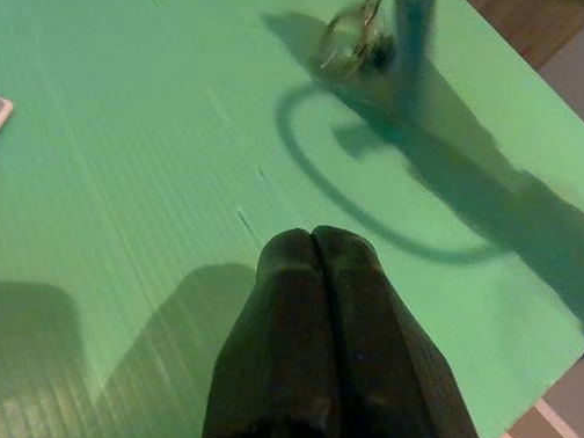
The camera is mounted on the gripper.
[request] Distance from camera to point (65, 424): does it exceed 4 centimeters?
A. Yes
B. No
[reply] A.
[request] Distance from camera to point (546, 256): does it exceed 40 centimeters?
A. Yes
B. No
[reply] B.
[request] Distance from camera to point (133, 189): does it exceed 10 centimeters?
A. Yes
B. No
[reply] A.
